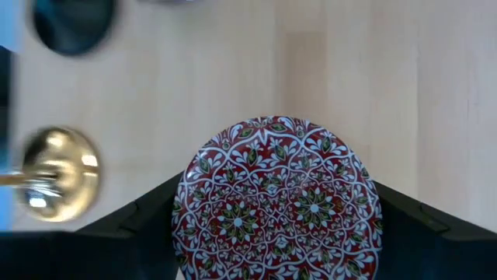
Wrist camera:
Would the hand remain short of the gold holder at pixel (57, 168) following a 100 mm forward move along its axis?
no
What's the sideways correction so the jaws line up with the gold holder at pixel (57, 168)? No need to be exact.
left by 14 cm
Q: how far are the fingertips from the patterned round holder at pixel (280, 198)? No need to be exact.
about 4 cm
